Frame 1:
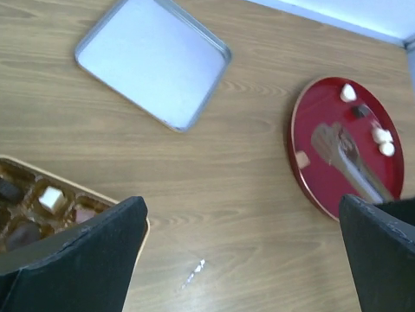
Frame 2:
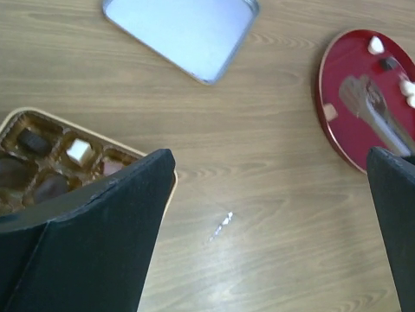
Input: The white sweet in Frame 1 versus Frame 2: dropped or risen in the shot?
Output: Dropped.
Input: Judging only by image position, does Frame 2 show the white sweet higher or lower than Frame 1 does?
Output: Higher.
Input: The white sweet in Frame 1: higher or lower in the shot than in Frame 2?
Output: Lower.
